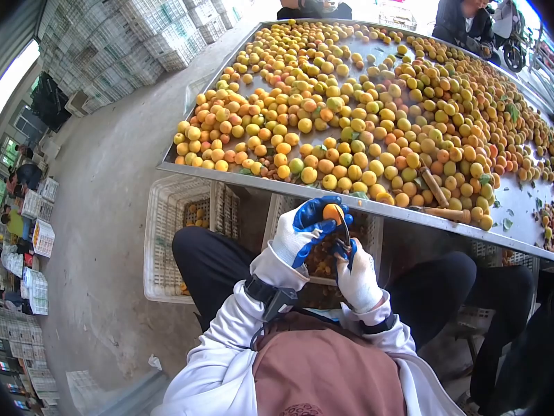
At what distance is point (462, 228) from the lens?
0.354m

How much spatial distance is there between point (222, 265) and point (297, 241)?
0.218 metres

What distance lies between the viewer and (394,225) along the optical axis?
844 mm

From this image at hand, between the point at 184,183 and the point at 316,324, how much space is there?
0.798 m

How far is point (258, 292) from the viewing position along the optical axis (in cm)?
34.6

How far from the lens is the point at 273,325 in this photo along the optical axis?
0.411 meters

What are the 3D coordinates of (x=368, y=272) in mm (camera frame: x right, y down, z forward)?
(154, 108, 322)

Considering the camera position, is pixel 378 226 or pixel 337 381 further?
pixel 378 226

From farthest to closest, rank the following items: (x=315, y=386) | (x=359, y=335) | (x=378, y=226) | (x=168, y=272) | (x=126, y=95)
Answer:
1. (x=126, y=95)
2. (x=168, y=272)
3. (x=378, y=226)
4. (x=359, y=335)
5. (x=315, y=386)

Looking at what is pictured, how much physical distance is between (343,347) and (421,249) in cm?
61.7

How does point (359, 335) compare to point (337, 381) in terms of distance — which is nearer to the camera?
point (337, 381)

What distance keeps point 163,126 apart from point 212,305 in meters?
1.551

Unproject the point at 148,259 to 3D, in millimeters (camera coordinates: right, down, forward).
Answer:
(-527, 213, 741)

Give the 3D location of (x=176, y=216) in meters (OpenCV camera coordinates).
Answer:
(-0.507, 0.041, 0.991)

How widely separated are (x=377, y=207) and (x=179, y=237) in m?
0.459

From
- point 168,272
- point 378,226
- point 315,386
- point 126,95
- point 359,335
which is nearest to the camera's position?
point 315,386

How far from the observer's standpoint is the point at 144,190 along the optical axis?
1.204m

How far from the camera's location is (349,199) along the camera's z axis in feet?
1.475

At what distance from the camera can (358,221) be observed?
31.03 inches

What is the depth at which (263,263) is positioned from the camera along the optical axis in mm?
349

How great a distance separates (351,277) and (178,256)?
386mm

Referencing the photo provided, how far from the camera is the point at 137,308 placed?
93.7 cm

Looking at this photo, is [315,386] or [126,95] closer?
[315,386]
